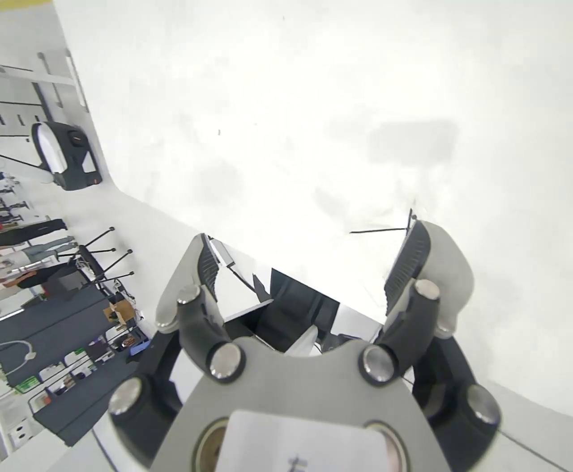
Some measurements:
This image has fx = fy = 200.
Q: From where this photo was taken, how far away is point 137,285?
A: about 127.7 in
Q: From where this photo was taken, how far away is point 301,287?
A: about 30.6 in
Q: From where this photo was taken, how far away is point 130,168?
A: about 19.6 in
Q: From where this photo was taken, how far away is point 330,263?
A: about 11.3 in
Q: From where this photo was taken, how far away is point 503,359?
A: about 8.3 in
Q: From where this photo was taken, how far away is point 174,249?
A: about 83.2 in
